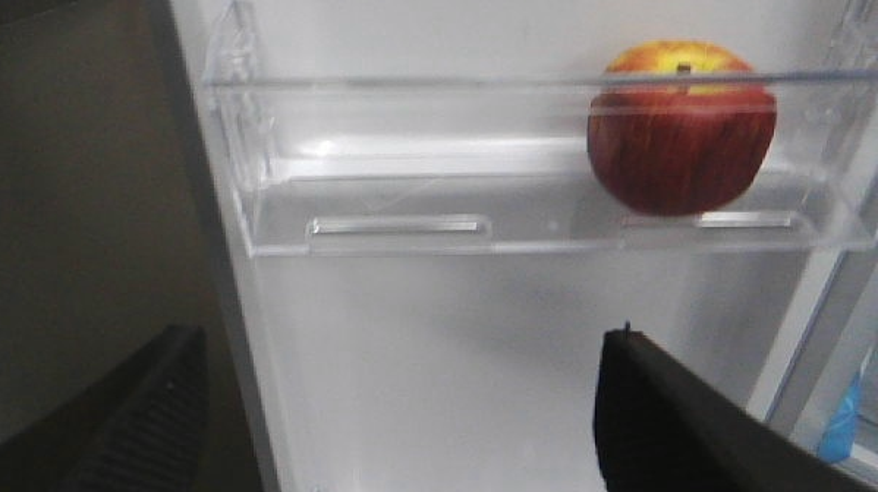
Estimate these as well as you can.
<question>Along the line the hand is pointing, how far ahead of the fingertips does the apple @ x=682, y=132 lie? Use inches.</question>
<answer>Roughly 7 in</answer>
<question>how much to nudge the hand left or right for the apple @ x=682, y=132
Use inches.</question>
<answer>4 in right</answer>
